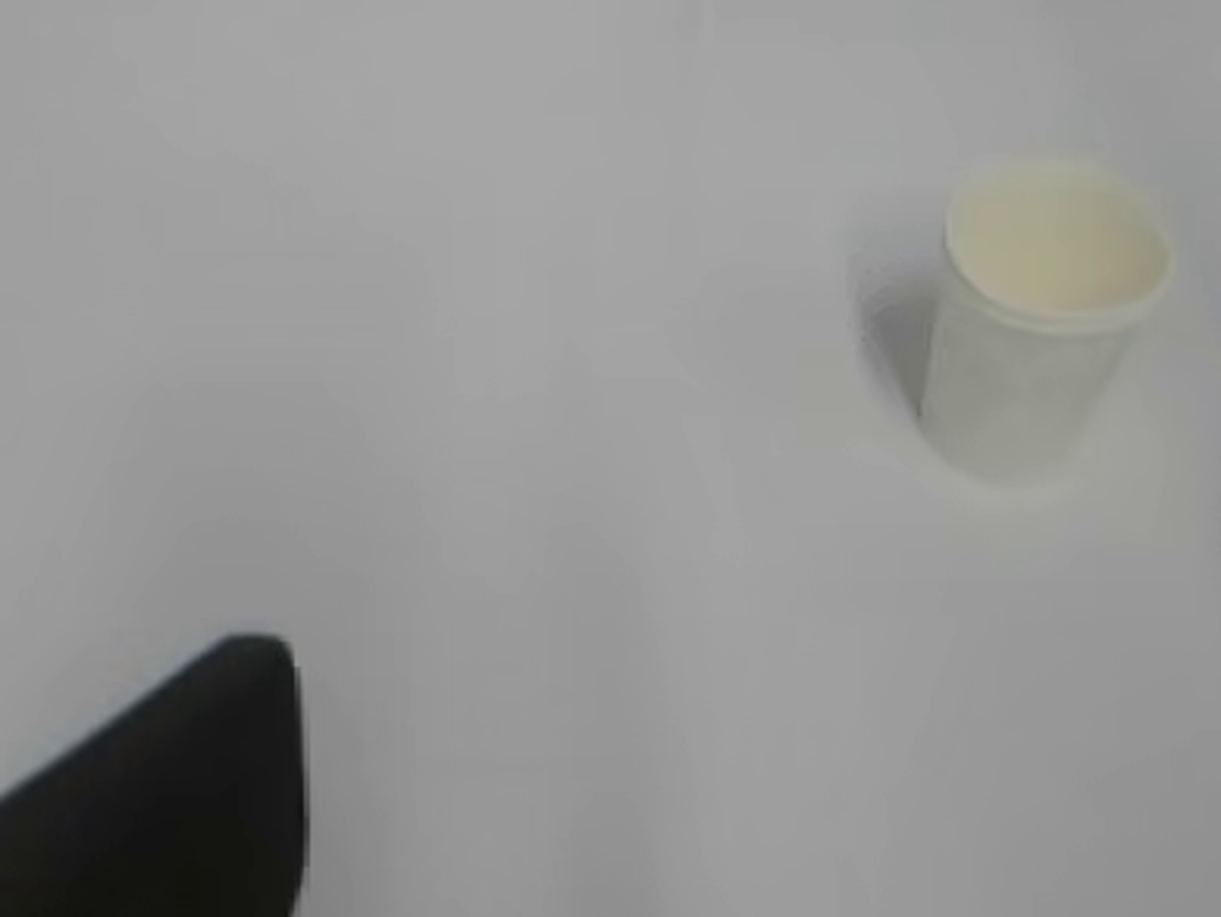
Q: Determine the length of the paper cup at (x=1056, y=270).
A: 4.0in.
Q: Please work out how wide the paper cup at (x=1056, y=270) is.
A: 2.2in.
